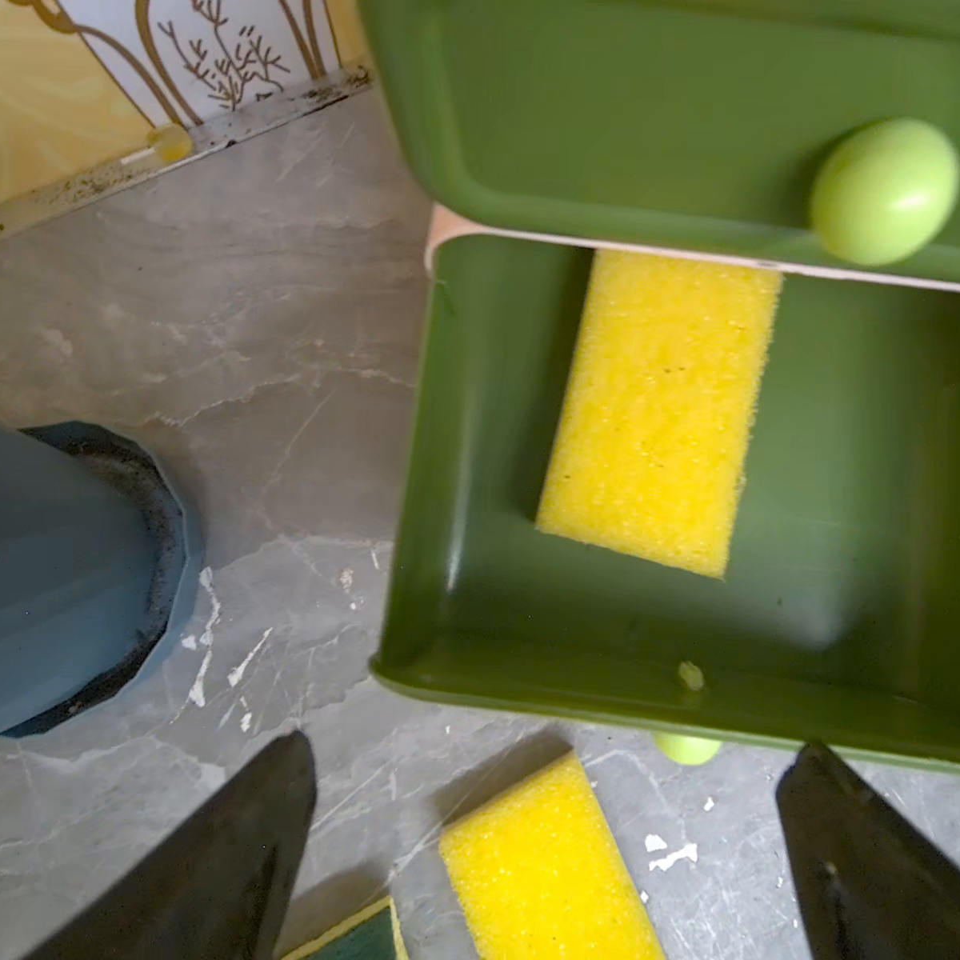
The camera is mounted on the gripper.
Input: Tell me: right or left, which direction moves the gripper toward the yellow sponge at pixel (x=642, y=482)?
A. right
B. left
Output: A
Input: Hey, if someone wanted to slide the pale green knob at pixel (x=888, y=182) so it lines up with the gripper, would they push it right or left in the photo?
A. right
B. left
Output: B
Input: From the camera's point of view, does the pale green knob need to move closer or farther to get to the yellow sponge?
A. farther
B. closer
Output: A
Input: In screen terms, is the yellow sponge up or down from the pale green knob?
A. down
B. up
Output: A
